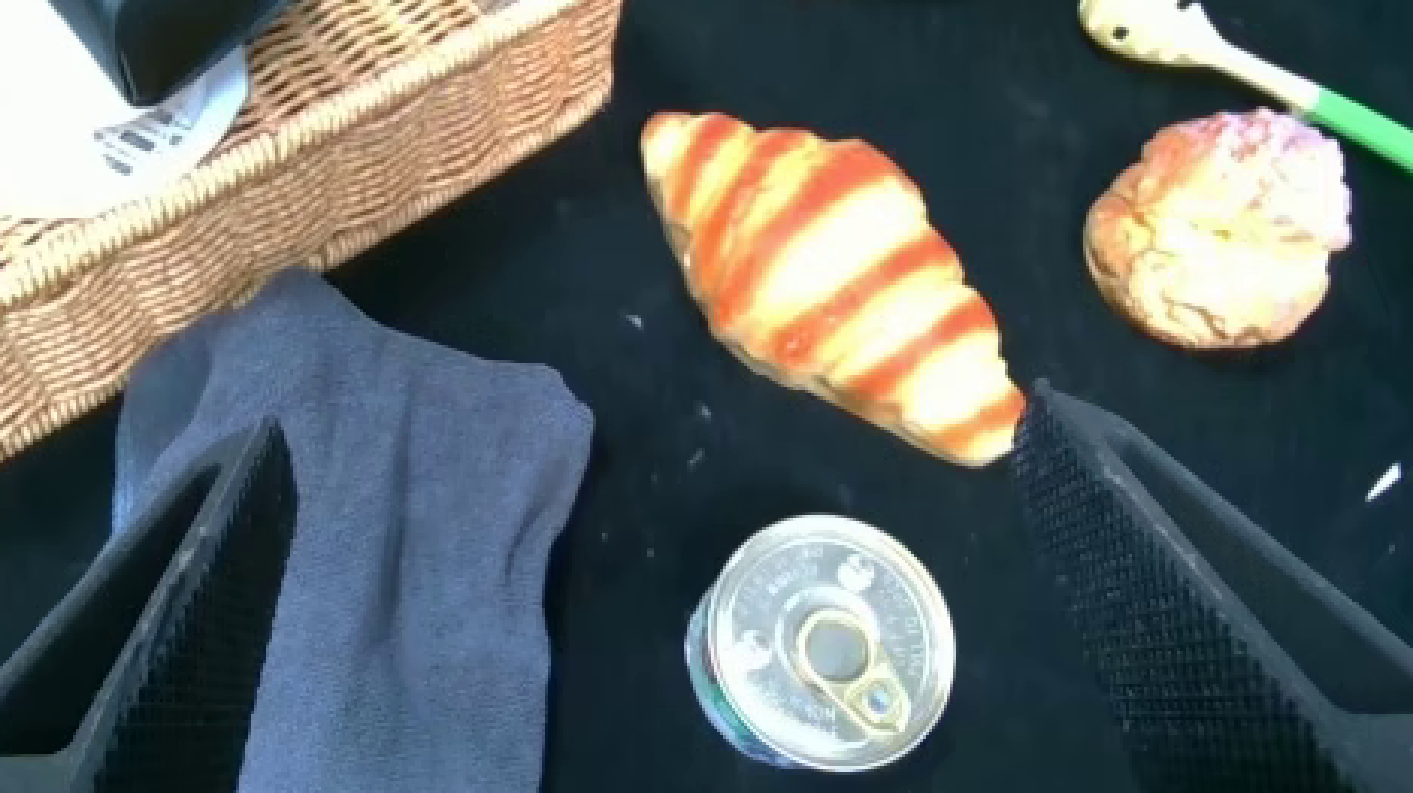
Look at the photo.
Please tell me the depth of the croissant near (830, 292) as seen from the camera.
11.4 inches.
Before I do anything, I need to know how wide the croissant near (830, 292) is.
2.8 inches.
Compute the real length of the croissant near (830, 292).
4.8 inches.
